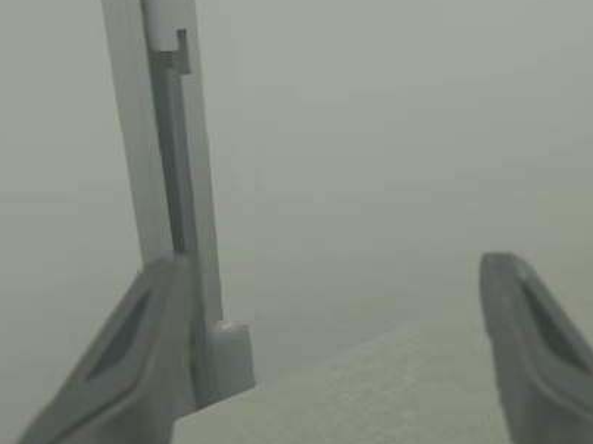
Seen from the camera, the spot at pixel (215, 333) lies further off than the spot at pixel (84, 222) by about 4.2 in.
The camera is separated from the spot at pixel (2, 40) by 19.5 in.
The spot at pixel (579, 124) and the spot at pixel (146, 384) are 34.4 in apart.
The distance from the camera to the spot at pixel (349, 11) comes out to 25.2 in.
